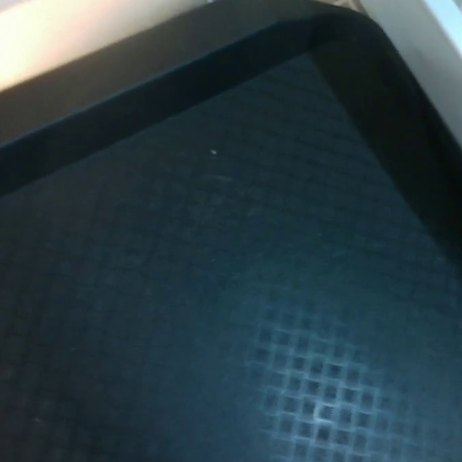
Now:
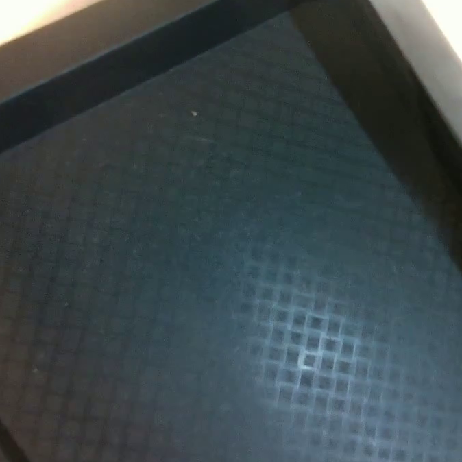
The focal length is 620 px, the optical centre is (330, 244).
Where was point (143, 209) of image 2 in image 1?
[157, 249]
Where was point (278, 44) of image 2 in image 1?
[298, 85]
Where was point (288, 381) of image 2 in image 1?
[304, 435]
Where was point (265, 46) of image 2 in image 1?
[285, 86]
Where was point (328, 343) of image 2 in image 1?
[347, 393]
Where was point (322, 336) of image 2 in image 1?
[340, 385]
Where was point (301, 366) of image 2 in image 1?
[317, 418]
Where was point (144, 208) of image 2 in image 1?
[158, 249]
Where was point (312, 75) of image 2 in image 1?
[332, 116]
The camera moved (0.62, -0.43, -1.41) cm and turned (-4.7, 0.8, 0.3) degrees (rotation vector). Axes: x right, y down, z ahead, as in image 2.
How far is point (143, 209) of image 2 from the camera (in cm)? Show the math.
In image 1: (157, 249)
Lens distortion: small
With the camera's turn undone = (157, 249) rotated by (4.7, -0.8, -0.3) degrees = (147, 199)
Shift in y = 199 − 209 = -10 px
Pixels from centre = 199 − 244 = -45 px
Depth = (focal length × move down − pixels from centre × move ahead) ÷ shift = (620 × (-0.43) − (-45) × (-1.41)) ÷ (-10) = (-266.6 − 63.45) ÷ (-10) = -330.05 ÷ (-10) = 33.0 cm
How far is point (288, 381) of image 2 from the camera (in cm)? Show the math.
In image 1: (304, 435)
Lens distortion: small
With the camera's turn undone = (304, 435) rotated by (4.7, -0.8, -0.3) degrees = (297, 381)
Shift in x = 297 − 288 = 9 px, too small to triangulate
Depth by eye ≈ 34.6 cm
